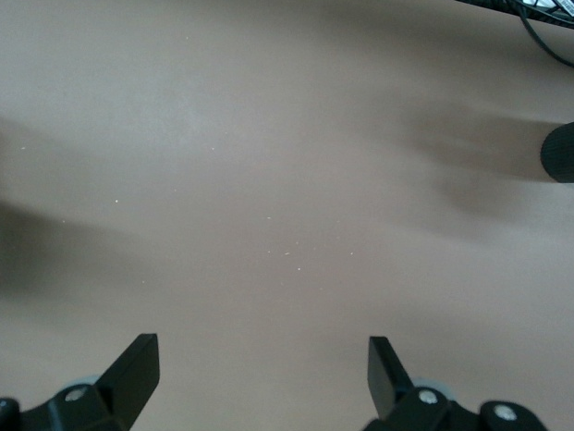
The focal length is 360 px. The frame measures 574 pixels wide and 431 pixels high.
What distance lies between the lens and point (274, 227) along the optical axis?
0.609m

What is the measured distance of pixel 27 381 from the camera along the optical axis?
65.0cm

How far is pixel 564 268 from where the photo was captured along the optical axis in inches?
23.09

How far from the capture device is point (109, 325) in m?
0.636

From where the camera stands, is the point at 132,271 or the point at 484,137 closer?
the point at 484,137

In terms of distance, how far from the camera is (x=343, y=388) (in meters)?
0.619

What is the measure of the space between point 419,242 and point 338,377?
0.272 metres

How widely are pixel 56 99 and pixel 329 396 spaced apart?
2.299 feet

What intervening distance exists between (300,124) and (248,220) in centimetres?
18.4

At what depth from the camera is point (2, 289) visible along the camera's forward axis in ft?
2.109

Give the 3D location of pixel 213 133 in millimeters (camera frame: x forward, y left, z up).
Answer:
(606, 123, 139)

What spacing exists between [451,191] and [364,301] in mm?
234

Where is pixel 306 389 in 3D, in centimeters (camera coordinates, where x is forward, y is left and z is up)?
(62.3, -3.4, -30.5)

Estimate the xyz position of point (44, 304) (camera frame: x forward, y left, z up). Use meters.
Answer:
(0.640, 0.434, -0.160)

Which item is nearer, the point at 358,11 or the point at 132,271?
the point at 358,11

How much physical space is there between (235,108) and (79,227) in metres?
0.343

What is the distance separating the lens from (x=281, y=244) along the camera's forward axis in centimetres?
61.1

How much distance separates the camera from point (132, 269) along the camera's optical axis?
24.70 inches

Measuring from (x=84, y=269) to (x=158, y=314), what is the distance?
0.153m

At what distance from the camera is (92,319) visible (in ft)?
2.090
